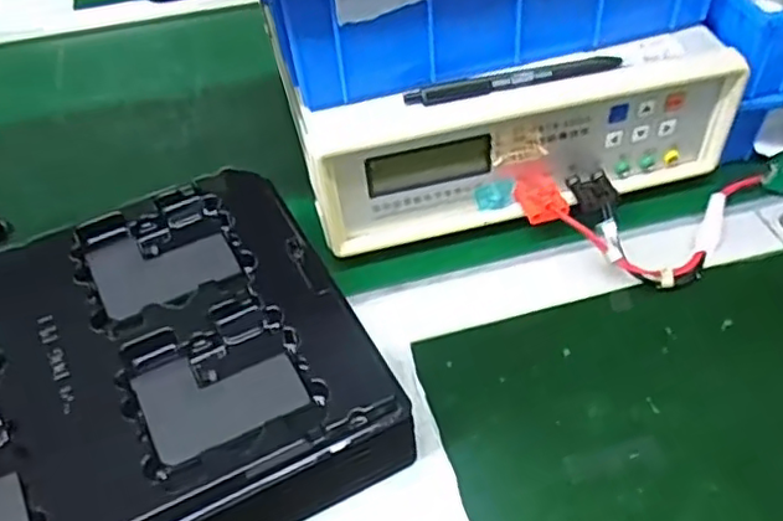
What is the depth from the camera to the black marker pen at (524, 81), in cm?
44.0
